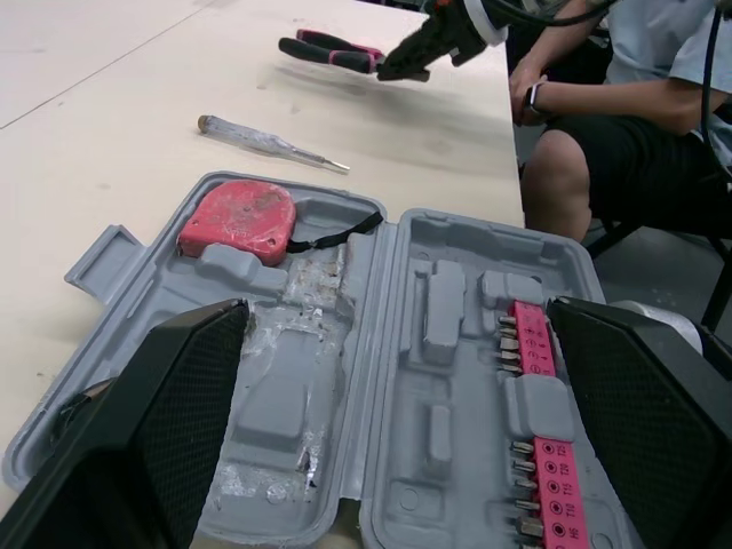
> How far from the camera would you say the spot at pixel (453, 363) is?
22.1 cm
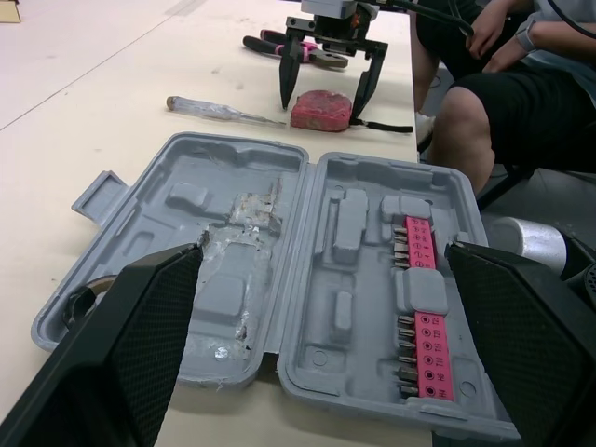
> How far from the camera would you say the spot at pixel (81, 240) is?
24.9 cm
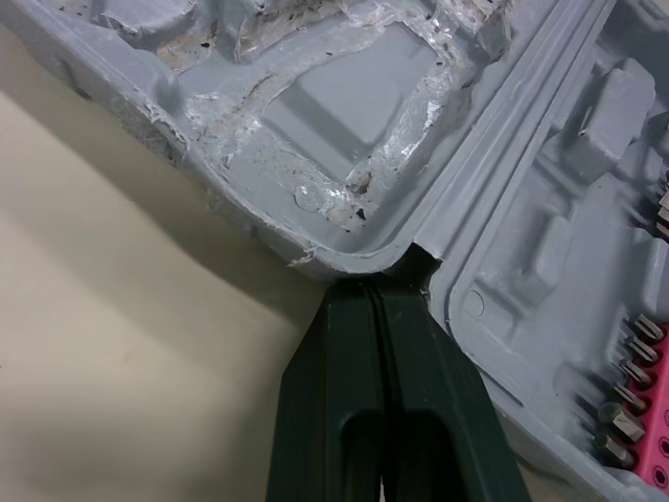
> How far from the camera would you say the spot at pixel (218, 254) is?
9.3 cm
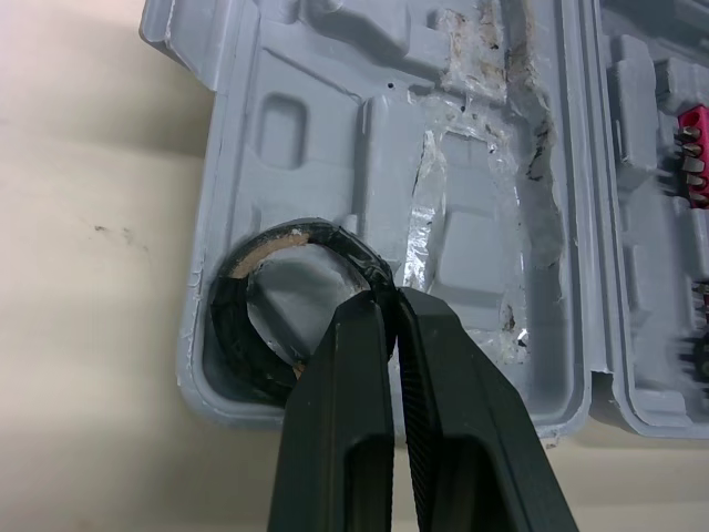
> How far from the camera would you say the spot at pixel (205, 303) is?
10.3 cm
